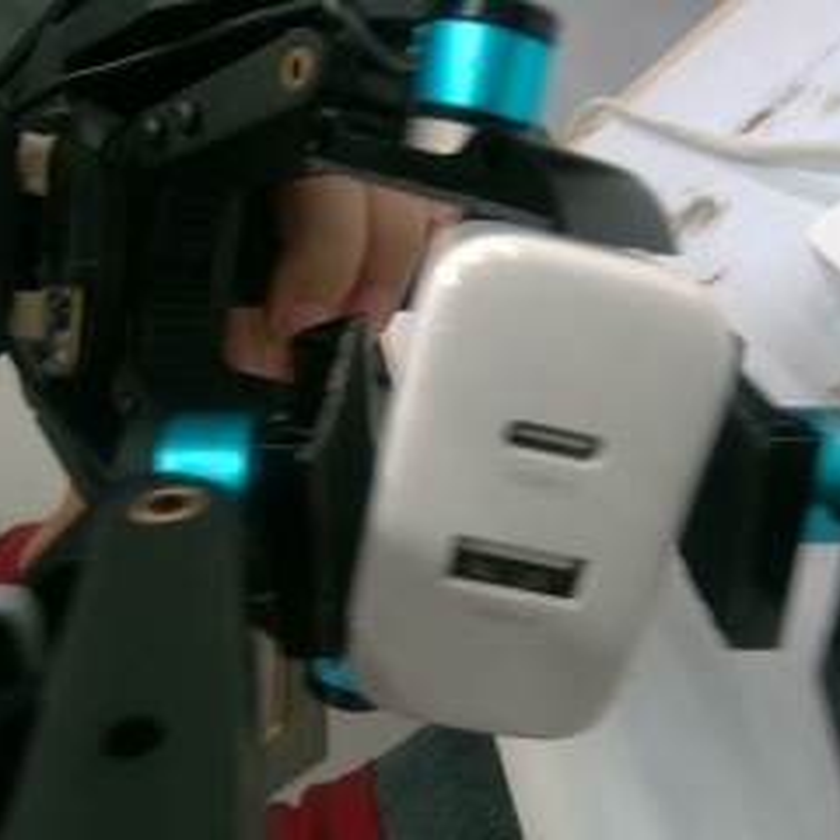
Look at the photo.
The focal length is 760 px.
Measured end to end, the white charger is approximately 0.056 metres.
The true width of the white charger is 0.033 metres.
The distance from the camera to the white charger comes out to 0.077 metres.
